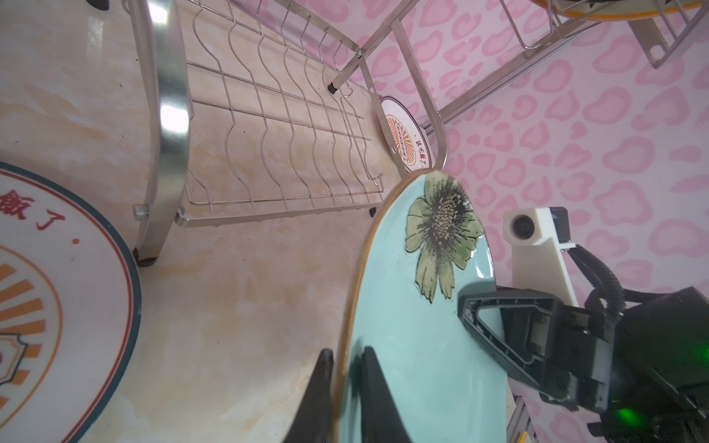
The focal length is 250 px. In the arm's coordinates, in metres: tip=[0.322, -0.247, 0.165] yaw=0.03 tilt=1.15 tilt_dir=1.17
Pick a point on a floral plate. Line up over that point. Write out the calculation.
Floral plate: pixel (424, 257)
Spot straight below the gripper: (203, 369)
Offset right in the image ≈ 0.065 m
Offset up in the image ≈ 0.055 m
Image right, in the arm's axes = (cos(yaw), sin(yaw)) = (cos(0.03), sin(0.03)) = (1.000, 0.030)
Image up, in the arm's axes = (-sin(yaw), cos(yaw)) = (-0.030, 1.000)
Move = offset right × image right + offset up × image up = 0.065 × (1.000, 0.030) + 0.055 × (-0.030, 1.000) = (0.063, 0.057) m
Target = tip + move = (0.322, -0.247) + (0.063, 0.057) = (0.385, -0.190) m
Distance to move = √(0.063² + 0.057²) = 0.085 m
Lined up already (within 0.02 m)? 0.085 ≥ 0.02, so no
